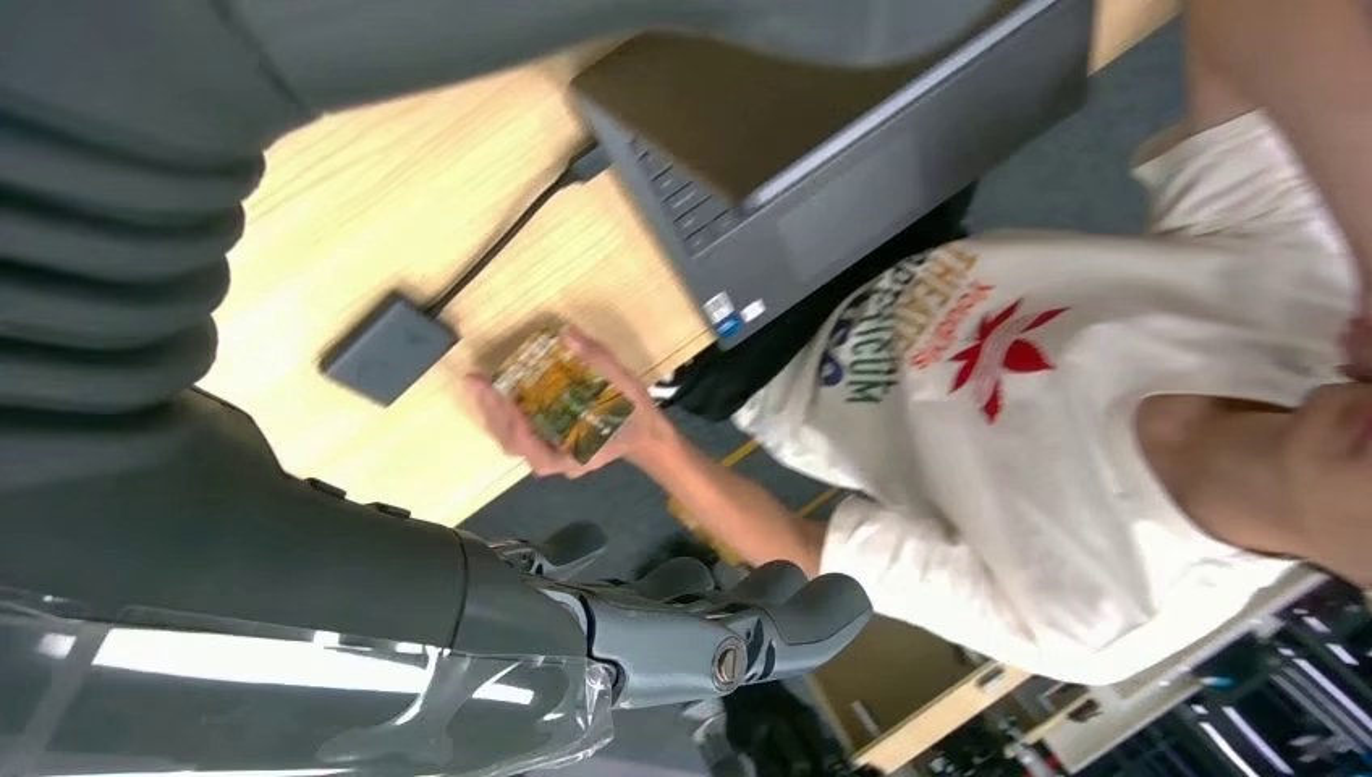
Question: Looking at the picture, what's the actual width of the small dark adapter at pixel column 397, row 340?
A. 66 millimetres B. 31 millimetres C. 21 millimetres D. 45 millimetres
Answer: A

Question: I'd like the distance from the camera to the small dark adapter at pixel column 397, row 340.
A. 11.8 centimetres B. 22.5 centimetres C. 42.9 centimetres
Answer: C

